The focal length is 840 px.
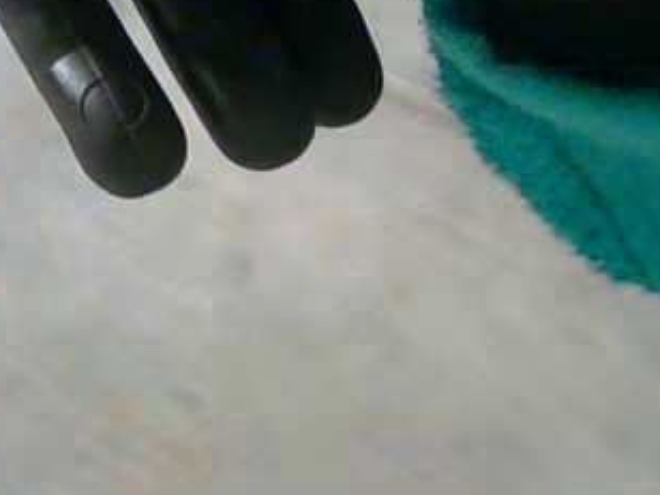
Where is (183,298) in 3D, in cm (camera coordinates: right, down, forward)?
(-10.9, 3.7, 63.4)

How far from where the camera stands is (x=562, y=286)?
536 millimetres

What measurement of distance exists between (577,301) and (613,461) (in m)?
0.098

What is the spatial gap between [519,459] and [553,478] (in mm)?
22

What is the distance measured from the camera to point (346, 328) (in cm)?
58.1

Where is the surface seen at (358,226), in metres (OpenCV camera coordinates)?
(0.021, -0.016, 0.601)

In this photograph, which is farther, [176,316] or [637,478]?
[176,316]

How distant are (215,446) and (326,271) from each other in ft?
0.465

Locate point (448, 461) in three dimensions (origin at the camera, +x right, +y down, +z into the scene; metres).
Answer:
(0.074, 0.131, 0.529)

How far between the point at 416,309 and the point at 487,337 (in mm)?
51

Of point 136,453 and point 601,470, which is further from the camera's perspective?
point 136,453

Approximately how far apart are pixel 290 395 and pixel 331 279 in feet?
0.275

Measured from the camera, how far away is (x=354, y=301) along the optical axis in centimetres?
58.5

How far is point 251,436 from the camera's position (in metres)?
0.581

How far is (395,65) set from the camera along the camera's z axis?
633mm

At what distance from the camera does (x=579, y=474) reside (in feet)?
1.637

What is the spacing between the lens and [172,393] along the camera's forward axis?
0.613 metres

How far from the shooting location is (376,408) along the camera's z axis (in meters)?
0.556

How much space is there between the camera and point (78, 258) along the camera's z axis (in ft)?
2.234

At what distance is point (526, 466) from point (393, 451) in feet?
0.274

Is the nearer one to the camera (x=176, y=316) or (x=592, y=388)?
(x=592, y=388)
